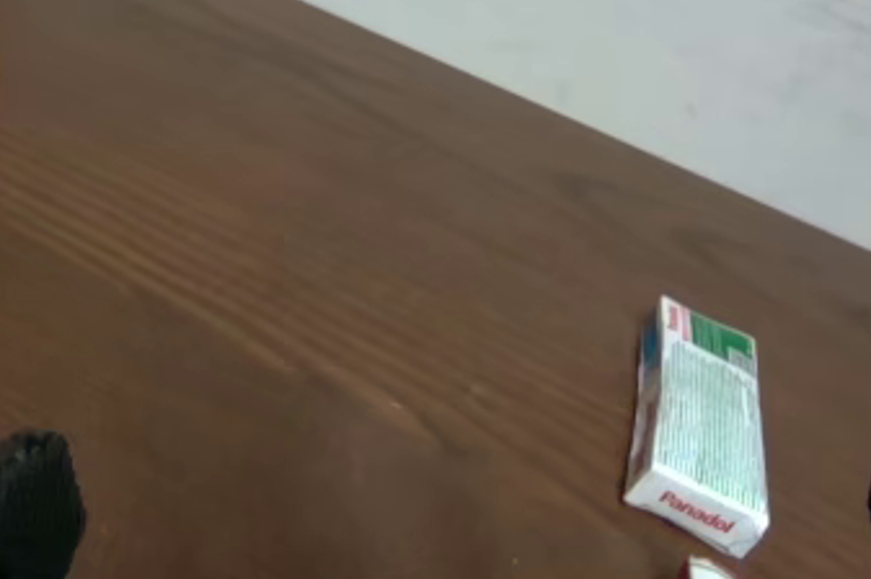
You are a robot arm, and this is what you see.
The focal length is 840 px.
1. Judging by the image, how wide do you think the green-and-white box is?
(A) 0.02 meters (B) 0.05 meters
(B) 0.05 meters
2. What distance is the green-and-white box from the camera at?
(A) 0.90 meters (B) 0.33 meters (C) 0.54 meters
(B) 0.33 meters
